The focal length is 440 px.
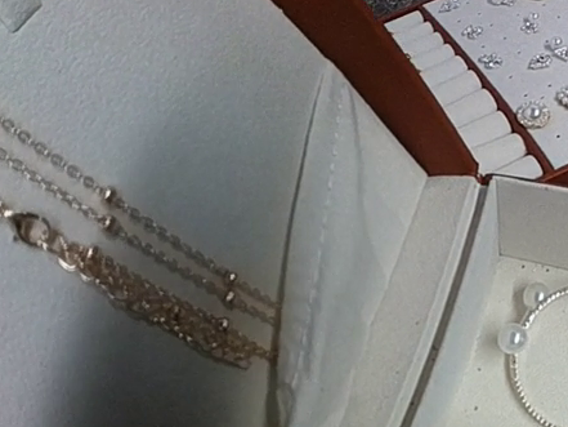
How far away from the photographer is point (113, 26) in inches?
2.86

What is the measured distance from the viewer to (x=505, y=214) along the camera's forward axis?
13.9 cm

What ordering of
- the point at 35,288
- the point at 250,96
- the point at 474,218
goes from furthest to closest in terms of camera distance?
the point at 474,218 → the point at 250,96 → the point at 35,288

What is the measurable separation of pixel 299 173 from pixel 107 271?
0.051 m

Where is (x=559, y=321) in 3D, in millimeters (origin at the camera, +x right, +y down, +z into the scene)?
(105, 40, 142)

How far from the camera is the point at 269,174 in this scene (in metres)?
0.099

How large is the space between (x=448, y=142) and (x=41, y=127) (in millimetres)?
110

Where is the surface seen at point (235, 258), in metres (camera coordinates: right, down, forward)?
(-0.010, 0.009, 0.093)

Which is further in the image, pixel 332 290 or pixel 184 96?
pixel 332 290

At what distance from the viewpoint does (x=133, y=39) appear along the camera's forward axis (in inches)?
2.97

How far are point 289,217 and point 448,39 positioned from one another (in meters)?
0.183

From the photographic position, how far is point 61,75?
67 mm

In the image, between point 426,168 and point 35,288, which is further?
point 426,168

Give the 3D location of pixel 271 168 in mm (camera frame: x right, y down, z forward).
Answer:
(-3, -10, 99)

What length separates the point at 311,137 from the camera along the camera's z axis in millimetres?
107

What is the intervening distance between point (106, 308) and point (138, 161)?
27 millimetres

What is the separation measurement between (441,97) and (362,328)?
13.6cm

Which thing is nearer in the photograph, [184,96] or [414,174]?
[184,96]

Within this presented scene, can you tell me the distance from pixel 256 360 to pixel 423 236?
0.067 metres

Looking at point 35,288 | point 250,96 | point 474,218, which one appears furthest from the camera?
point 474,218

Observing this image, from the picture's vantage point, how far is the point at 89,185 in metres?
0.071

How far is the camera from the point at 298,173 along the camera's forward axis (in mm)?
104

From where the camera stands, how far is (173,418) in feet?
0.266
